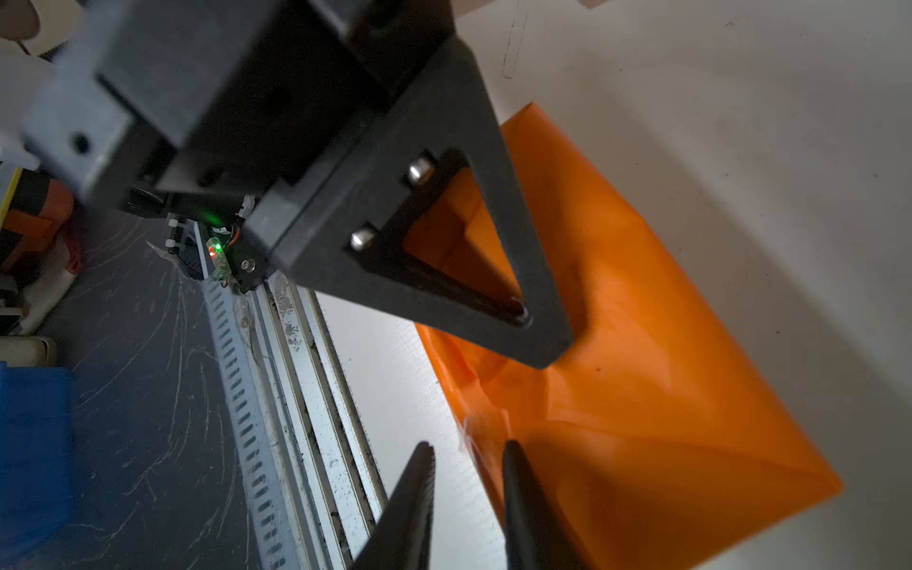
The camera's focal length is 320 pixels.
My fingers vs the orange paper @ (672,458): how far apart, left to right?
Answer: 2.2 in right
